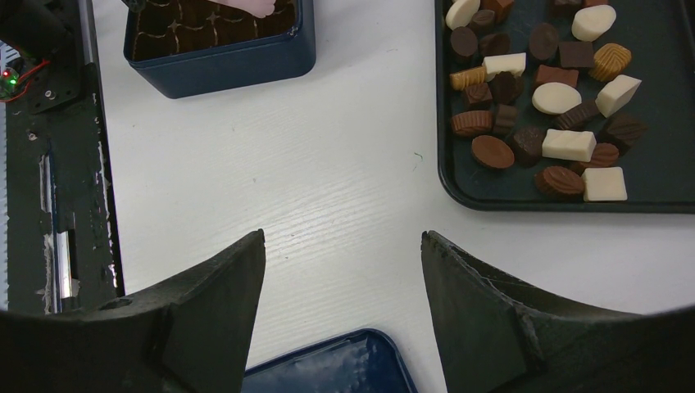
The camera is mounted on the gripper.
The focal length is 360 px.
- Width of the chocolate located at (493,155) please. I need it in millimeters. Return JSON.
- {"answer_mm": 37}
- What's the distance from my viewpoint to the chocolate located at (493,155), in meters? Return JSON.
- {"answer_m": 0.298}
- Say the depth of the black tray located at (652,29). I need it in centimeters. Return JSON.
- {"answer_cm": 32.5}
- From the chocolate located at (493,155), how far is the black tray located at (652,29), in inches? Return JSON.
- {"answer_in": 7.9}
